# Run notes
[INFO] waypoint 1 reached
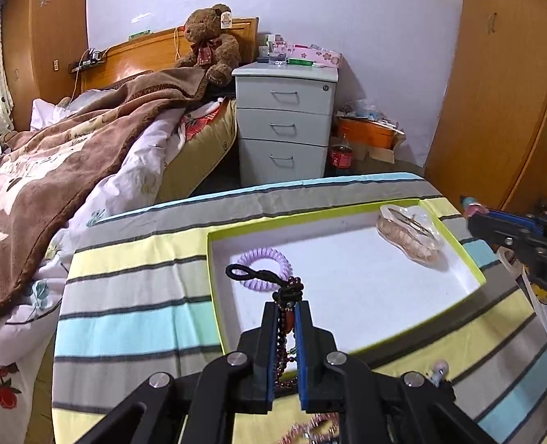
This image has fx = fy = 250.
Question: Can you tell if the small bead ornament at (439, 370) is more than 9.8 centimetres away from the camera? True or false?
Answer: true

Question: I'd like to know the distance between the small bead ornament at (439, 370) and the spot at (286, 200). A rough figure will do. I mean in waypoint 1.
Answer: ~27 centimetres

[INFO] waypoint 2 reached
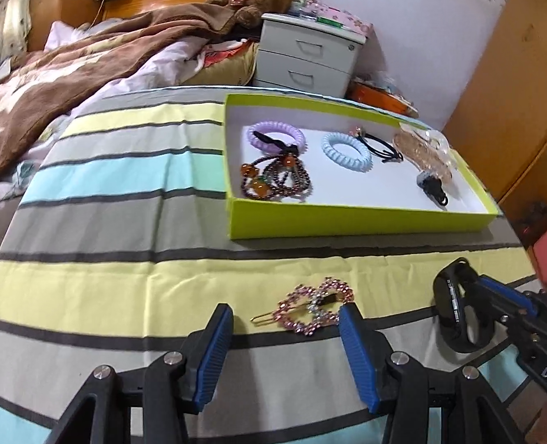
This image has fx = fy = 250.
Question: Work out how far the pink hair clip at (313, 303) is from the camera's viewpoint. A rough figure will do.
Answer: ~13 centimetres

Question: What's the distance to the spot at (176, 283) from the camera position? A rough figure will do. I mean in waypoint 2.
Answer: ~13 centimetres

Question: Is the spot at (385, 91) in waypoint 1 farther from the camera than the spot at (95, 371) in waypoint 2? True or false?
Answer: true

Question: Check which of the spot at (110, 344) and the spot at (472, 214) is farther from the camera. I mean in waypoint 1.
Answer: the spot at (110, 344)

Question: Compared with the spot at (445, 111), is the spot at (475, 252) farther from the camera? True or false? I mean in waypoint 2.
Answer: false

